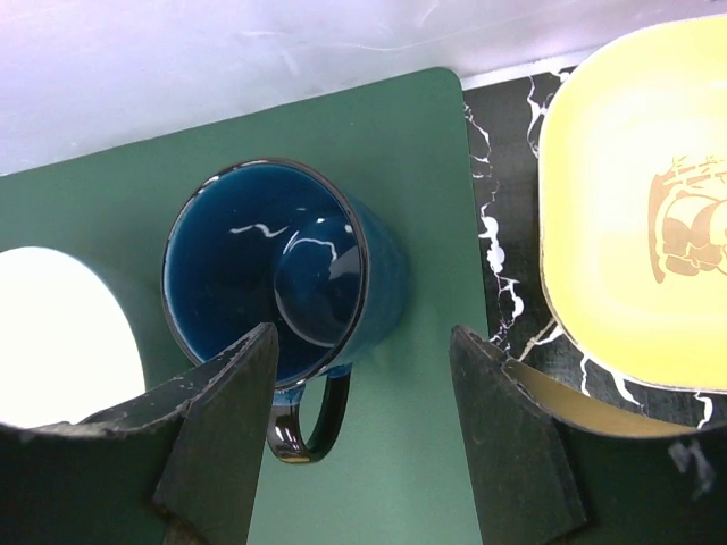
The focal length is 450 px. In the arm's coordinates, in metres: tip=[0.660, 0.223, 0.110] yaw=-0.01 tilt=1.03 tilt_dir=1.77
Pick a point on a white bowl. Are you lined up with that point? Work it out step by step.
White bowl: at (57, 342)
Spot straight below the gripper: (420, 333)
Error right in the picture ≈ -0.210 m
Error up in the picture ≈ -0.002 m
Picture right, in the arm's axes = (cos(yaw), sin(yaw)) = (cos(-0.01), sin(-0.01)) = (1.000, -0.010)
Picture up, in the arm's axes = (-sin(yaw), cos(yaw)) = (0.010, 1.000)
Move = error right * picture right + error up * picture up = -0.210 * (1.000, -0.010) + (-0.002) * (0.010, 1.000) = (-0.210, 0.000) m
New position = tip + move = (0.660, 0.223) + (-0.210, 0.000) = (0.450, 0.223) m
Length of the move = sqrt((-0.210)^2 + 0.000^2) = 0.210 m
Lined up (within 0.02 m)? 0.210 >= 0.02, so no
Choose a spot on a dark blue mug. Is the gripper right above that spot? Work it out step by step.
Dark blue mug: at (283, 261)
Spot straight below the gripper: (420, 333)
Error right in the picture ≈ -0.070 m
Error up in the picture ≈ 0.040 m
Picture right, in the arm's axes = (cos(yaw), sin(yaw)) = (cos(-0.01), sin(-0.01)) = (1.000, -0.010)
Picture up, in the arm's axes = (-sin(yaw), cos(yaw)) = (0.010, 1.000)
Move = error right * picture right + error up * picture up = -0.070 * (1.000, -0.010) + 0.040 * (0.010, 1.000) = (-0.070, 0.041) m
New position = tip + move = (0.660, 0.223) + (-0.070, 0.041) = (0.590, 0.264) m
Length of the move = sqrt((-0.070)^2 + 0.041^2) = 0.081 m
Lined up (within 0.02 m)? 0.081 >= 0.02, so no
